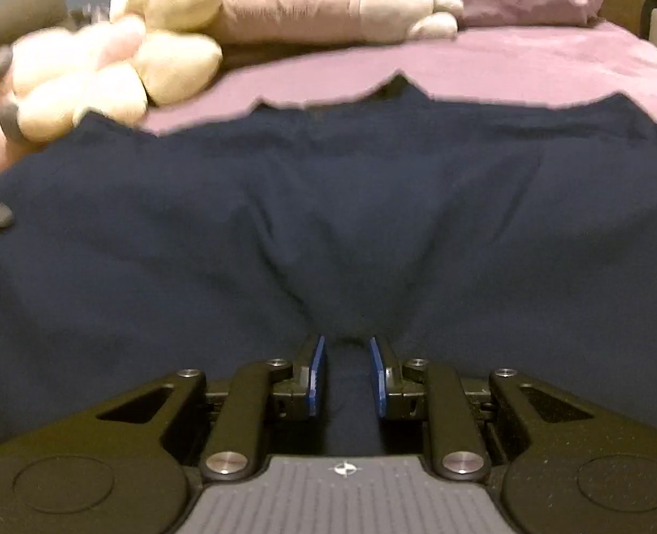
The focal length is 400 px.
### From the camera's viewpoint, is pixel (128, 110) closer in than pixel (626, 20)?
yes

### Estimate how far the long pink plush pillow located at (329, 6) lies from pixel (594, 306) in the physical scene. I need it in inches.
25.4 inches

### Find the distance between pixel (428, 66) and the camera. I need it in inches.
19.1 inches

### Where in the image can you see the purple bed?
(555, 59)

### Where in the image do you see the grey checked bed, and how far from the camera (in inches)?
The camera can't see the grey checked bed from here.

